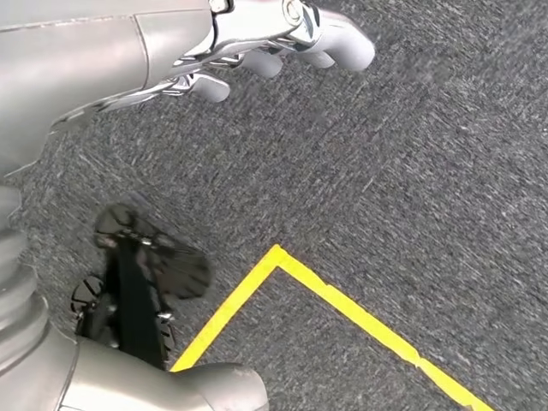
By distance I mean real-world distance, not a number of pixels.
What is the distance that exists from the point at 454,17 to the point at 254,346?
21.44 inches

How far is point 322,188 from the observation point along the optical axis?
53.8 cm

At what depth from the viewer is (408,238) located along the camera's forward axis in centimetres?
53.6

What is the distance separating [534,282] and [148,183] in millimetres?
576

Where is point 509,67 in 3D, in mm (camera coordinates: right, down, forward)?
(313, -184, 499)

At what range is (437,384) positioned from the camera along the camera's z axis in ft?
1.822

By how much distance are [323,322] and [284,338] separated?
0.212ft

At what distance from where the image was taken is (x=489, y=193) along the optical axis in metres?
0.521

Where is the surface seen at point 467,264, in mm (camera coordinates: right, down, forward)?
(276, 84, 533)

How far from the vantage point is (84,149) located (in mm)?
561

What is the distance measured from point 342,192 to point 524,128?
0.256m

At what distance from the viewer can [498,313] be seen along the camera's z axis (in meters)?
0.536

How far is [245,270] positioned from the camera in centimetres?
55.9

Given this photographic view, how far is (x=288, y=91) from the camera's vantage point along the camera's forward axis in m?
0.524

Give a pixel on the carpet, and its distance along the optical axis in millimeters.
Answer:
(457,171), 521 millimeters
